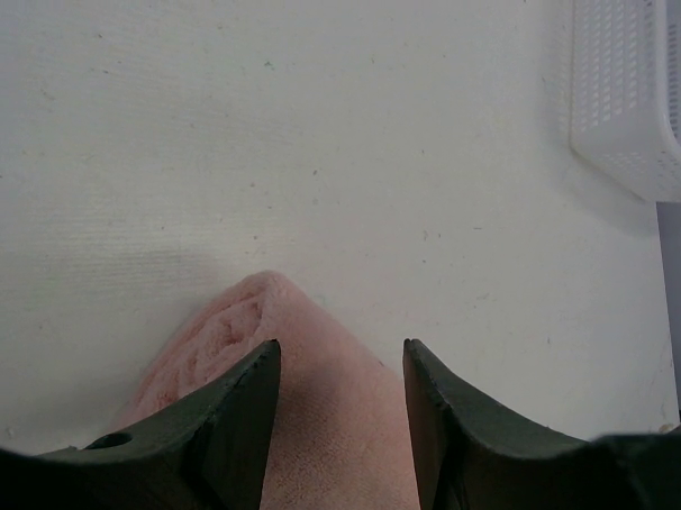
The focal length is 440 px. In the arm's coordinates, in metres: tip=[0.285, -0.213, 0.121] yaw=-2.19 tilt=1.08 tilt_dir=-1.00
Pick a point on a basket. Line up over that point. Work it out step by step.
Basket: pixel (645, 84)
Where the gripper would land: (230, 336)
Gap right in the image ~ 0.343 m
Gap up in the image ~ 0.225 m
Image right, in the arm's axes = (cos(yaw), sin(yaw)) = (cos(-2.19), sin(-2.19)) = (-0.580, -0.814)
Image up, in the arm's axes = (-sin(yaw), cos(yaw)) = (0.814, -0.580)
Move = gap right * image right + gap up * image up = 0.343 * (-0.580, -0.814) + 0.225 * (0.814, -0.580) = (-0.016, -0.410) m
Target = tip + move = (0.285, -0.213) + (-0.016, -0.410) = (0.269, -0.623) m
Distance to move = sqrt((-0.016)**2 + (-0.410)**2) = 0.410 m
Lined up before the move (within 0.02 m)? 0.410 >= 0.02, so no
